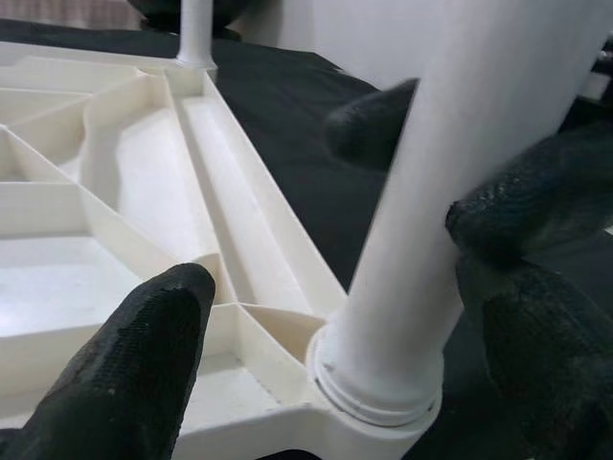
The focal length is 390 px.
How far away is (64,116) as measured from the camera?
326 millimetres

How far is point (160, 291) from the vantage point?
78 millimetres

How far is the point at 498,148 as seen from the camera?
91mm

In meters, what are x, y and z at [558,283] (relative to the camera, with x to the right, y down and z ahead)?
(0.047, 0.010, 0.073)

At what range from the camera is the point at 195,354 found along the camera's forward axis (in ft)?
0.27

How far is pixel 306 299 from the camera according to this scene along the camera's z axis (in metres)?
0.23

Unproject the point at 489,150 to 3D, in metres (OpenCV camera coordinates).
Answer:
(0.042, -0.018, 0.092)

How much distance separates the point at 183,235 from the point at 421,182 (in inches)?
7.47

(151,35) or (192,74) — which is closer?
(192,74)

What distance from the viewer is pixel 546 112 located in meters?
0.09

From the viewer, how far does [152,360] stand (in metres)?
0.07

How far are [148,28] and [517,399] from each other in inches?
43.88

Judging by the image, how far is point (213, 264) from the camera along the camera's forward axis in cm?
21.1

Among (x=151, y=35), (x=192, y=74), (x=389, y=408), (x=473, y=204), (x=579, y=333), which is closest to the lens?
(x=579, y=333)

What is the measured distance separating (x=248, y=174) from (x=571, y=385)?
0.29 meters

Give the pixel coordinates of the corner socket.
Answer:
[372,437]

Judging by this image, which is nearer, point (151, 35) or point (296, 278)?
point (296, 278)

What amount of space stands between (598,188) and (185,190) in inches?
10.54
